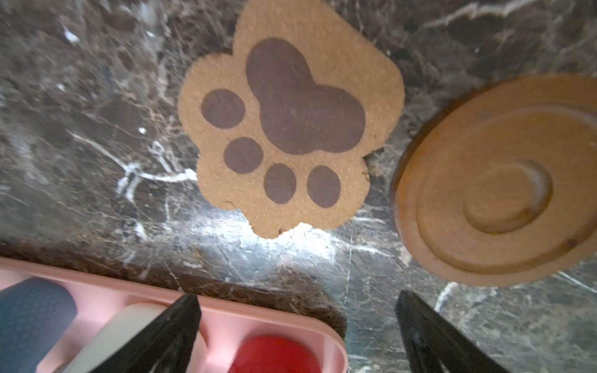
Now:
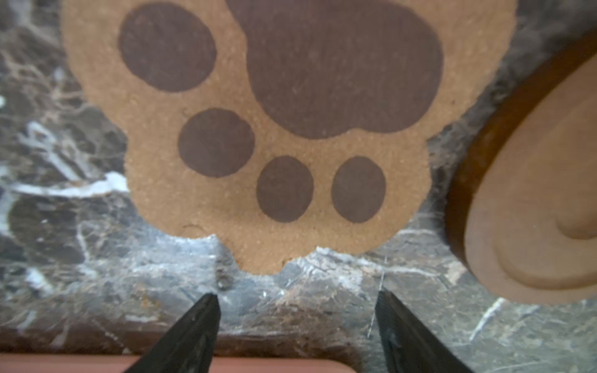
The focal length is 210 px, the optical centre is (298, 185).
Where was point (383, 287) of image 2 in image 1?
[352, 261]
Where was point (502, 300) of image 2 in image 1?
[451, 286]
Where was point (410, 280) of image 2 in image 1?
[371, 258]
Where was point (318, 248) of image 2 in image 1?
[301, 223]
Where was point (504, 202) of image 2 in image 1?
[420, 200]
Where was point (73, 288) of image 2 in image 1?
[157, 238]
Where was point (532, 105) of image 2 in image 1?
[422, 138]
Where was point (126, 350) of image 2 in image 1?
[180, 288]
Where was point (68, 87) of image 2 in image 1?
[174, 124]
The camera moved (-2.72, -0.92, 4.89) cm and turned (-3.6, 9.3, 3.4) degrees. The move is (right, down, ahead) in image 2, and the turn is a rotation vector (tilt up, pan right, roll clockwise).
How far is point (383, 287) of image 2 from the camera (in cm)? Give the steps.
Match in image 1: (352, 261)
Lens distortion: small, but non-square pixels can throw off triangulation
Depth ≈ 10.6 cm
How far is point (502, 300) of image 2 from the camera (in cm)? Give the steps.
Match in image 1: (451, 286)
Lens distortion: small, but non-square pixels can throw off triangulation
Depth ≈ 11.3 cm
